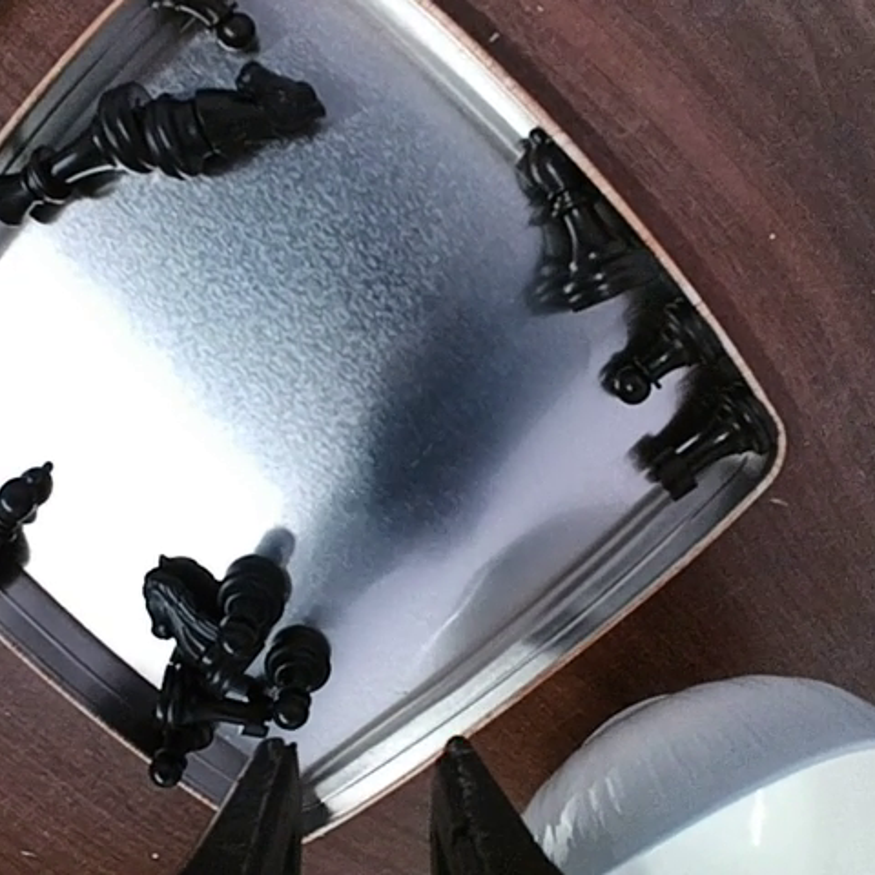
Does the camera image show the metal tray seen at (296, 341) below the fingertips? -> no
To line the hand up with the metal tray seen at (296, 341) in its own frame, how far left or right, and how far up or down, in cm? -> left 1.4 and up 5.4
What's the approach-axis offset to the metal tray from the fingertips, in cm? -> 6.0
